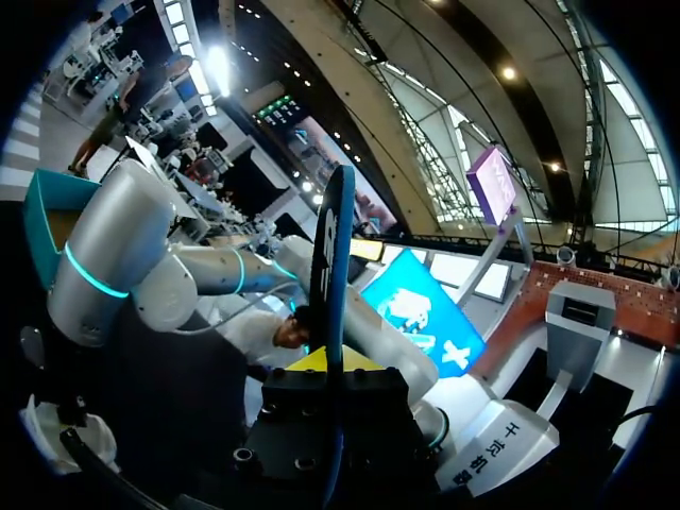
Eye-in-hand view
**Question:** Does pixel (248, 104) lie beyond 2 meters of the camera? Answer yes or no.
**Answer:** Yes.

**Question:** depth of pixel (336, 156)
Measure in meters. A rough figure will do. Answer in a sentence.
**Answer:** By my estimate, pixel (336, 156) is 6.4 meters from the camera.

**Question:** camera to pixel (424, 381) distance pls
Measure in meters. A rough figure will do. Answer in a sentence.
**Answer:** The camera's distance to pixel (424, 381) comes out to 0.3 meters.

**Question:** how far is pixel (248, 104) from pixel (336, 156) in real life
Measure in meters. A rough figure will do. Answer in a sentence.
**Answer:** The 3D distance between pixel (336, 156) and pixel (248, 104) comes to 3.4 meters.

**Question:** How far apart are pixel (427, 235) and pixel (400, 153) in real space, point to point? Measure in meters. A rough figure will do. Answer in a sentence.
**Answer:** From pixel (427, 235) to pixel (400, 153) it is 2.5 meters.

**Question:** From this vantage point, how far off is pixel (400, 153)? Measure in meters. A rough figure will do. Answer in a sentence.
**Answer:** Seen from the camera, pixel (400, 153) lies at a depth of 5.6 meters.

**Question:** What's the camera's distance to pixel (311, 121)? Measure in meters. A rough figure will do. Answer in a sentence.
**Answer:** Pixel (311, 121) appears at a camera distance of 6.0 meters.

